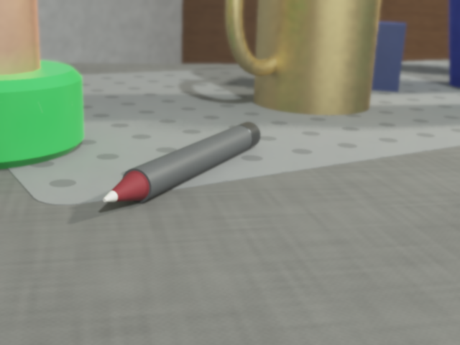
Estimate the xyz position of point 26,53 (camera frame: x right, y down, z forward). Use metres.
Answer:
(-0.085, -0.050, 0.251)

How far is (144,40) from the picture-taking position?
391.4 cm

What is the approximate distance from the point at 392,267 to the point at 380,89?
32.9 centimetres

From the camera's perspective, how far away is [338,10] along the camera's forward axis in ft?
1.156

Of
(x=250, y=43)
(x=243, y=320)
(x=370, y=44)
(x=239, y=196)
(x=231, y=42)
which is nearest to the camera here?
(x=243, y=320)

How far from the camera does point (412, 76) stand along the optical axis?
22.40 inches

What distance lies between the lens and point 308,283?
0.505 ft

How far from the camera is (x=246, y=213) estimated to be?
20.1cm

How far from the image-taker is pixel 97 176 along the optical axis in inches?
9.20

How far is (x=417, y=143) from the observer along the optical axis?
1.005 ft

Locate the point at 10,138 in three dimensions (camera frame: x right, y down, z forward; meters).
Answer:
(-0.085, -0.013, 0.233)

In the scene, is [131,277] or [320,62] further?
[320,62]

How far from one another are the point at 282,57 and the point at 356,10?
0.051 metres

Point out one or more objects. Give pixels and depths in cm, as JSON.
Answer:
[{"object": "marker", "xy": [183, 164], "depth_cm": 22.2}]

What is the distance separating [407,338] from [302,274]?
0.115ft

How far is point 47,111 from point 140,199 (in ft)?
0.218

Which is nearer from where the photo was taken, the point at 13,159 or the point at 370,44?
the point at 13,159

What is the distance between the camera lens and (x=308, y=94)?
36.7 centimetres
